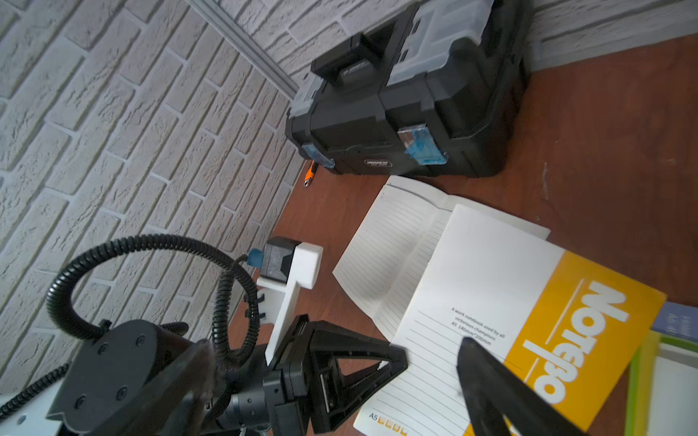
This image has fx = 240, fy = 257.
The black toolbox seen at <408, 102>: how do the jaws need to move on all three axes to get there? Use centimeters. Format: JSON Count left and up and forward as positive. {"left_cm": -8.4, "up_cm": 6.8, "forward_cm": 26.1}
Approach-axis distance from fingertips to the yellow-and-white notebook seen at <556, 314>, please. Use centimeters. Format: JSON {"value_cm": 6.5}
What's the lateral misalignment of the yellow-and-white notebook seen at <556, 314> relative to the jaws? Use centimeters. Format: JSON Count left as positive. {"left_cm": -15.6}
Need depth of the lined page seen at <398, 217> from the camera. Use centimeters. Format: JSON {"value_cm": 43.4}
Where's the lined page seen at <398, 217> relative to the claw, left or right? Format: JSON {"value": "right"}
